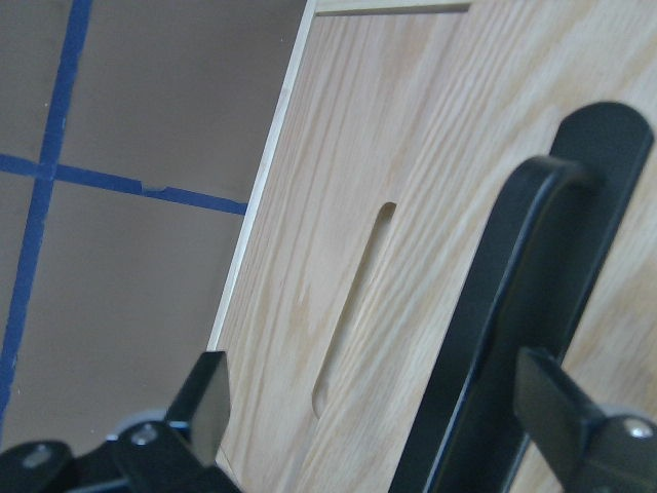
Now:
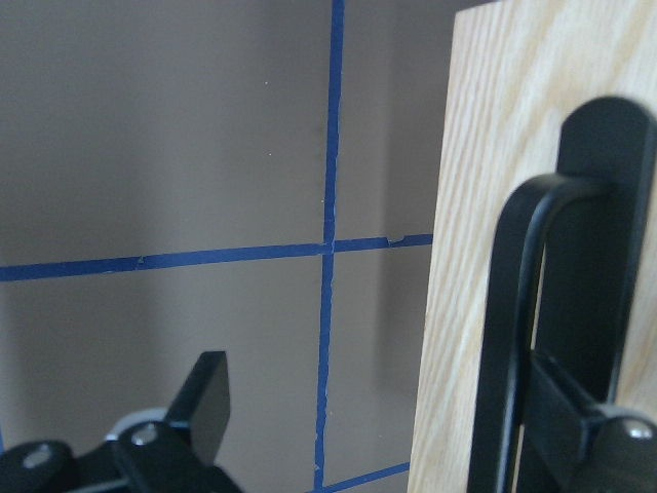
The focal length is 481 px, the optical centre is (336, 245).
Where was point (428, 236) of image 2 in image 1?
[204, 197]
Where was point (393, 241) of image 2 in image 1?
[149, 189]
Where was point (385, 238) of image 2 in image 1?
[138, 182]
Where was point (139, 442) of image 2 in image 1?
on the gripper
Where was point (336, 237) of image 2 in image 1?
[60, 160]
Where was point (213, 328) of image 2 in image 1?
out of view
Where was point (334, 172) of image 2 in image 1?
[71, 70]
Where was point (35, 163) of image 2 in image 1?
out of view
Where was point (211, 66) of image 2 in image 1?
out of view
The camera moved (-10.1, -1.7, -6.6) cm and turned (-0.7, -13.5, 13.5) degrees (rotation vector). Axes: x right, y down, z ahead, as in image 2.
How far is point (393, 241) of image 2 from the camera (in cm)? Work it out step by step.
Same point in image 1: (149, 189)
Lens distortion: small
With the camera's turn undone = (149, 189) rotated by (0.7, 13.5, -13.5) degrees = (262, 216)
Shift in x = 262 − 393 = -131 px
Pixels from centre = 262 − 336 = -74 px
Depth = (focal length × move right − pixels from centre × move ahead) / shift = (481 × (-10.1) − (-74) × (-6.6)) / (-131) = (-4858.1 − 488.4) / (-131) = -5346.5 / (-131) = 40.8 cm
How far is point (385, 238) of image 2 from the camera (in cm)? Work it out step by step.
Same point in image 1: (138, 182)
Lens distortion: small
With the camera's turn undone = (138, 182) rotated by (0.7, 13.5, -13.5) degrees = (251, 213)
Shift in x = 251 − 385 = -134 px
Pixels from centre = 251 − 336 = -85 px
Depth = (focal length × move right − pixels from centre × move ahead) / shift = (481 × (-10.1) − (-85) × (-6.6)) / (-134) = (-4858.1 − 561) / (-134) = -5419.1 / (-134) = 40.4 cm
